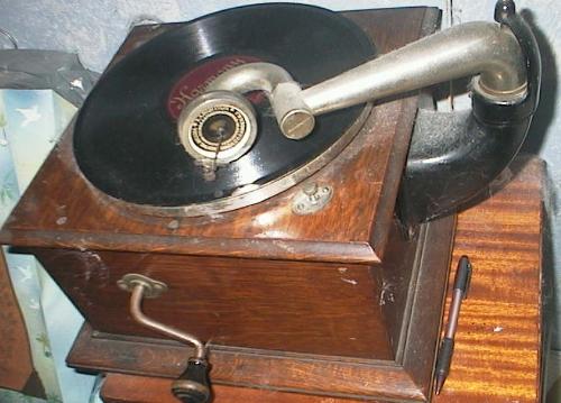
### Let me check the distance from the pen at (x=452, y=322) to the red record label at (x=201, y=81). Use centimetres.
29.7 centimeters.

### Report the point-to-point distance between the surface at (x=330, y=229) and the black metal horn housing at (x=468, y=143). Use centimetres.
14.8 centimeters.

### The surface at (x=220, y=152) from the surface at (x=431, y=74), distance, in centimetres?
17.4 centimeters.

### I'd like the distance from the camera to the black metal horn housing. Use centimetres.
87.0 centimeters.

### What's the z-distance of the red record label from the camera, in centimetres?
94.0 centimeters.

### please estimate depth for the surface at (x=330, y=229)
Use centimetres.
80.2 centimeters.

